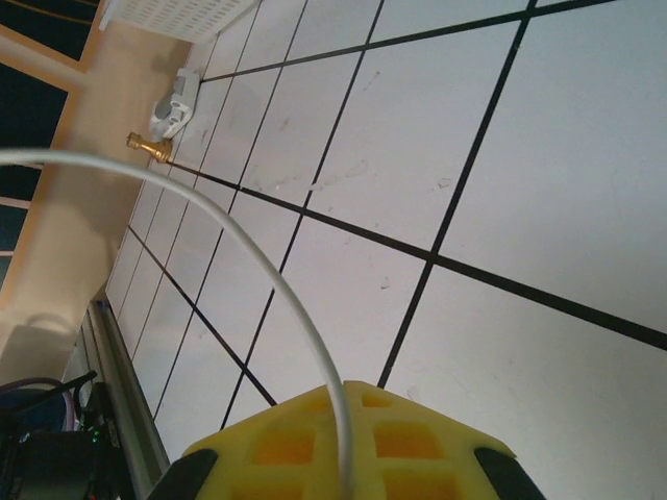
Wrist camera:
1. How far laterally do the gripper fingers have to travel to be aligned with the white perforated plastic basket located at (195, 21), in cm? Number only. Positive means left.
+15
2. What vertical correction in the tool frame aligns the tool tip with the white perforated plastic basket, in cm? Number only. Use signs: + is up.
+10
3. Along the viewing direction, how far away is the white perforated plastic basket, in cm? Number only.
42
